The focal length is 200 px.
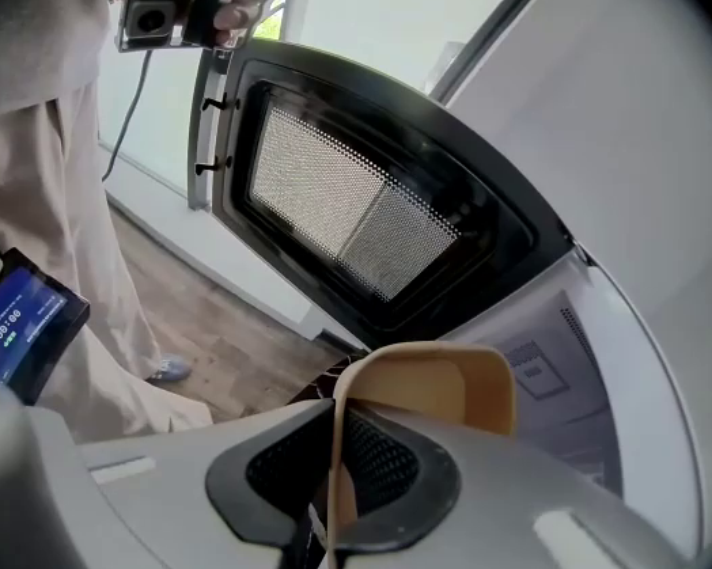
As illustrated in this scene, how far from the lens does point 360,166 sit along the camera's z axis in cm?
16.4

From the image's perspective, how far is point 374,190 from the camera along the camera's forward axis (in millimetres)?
172

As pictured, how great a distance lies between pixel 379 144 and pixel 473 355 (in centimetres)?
16.7

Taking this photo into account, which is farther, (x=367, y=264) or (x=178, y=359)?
(x=178, y=359)

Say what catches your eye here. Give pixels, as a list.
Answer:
- microwave (586,363)

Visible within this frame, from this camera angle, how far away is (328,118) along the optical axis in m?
0.146

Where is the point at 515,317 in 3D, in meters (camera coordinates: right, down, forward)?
(0.135, 0.026, 0.150)

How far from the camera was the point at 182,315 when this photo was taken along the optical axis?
27.87 inches

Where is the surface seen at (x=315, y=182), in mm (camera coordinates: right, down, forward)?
(-38, -101, 190)

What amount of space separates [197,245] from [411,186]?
43.66 inches

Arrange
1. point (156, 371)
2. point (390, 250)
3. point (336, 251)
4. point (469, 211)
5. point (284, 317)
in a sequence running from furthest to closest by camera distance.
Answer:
point (284, 317) > point (156, 371) > point (336, 251) > point (390, 250) > point (469, 211)

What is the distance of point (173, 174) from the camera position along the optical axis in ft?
2.946

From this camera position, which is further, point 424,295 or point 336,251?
point 336,251

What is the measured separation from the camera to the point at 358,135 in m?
0.146

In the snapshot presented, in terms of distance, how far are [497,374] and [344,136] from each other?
0.216m

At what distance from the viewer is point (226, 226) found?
0.858 ft

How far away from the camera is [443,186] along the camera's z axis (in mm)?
139

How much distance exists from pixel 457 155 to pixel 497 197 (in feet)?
0.128
